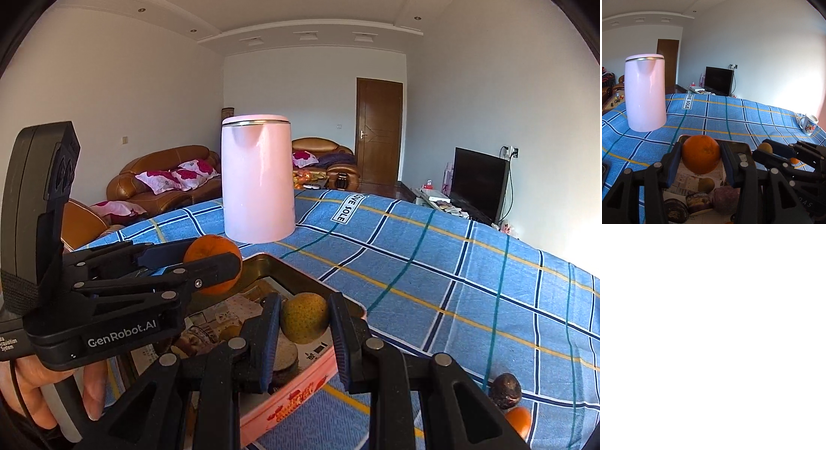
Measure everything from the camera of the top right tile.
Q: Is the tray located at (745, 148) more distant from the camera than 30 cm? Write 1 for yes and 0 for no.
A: 0
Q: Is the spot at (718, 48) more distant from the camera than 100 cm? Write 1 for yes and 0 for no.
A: 1
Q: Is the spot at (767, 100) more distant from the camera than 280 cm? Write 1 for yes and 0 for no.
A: 0
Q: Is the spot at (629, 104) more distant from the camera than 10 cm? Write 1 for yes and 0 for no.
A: 1
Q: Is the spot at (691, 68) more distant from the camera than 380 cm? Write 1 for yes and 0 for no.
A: 0
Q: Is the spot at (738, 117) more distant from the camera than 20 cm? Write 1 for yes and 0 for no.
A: 1
